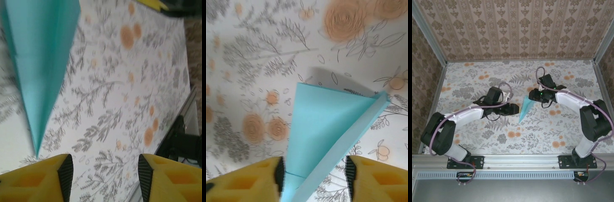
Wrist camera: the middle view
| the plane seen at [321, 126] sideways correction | 0.6 cm right. |
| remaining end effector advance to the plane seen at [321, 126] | 5.8 cm. |
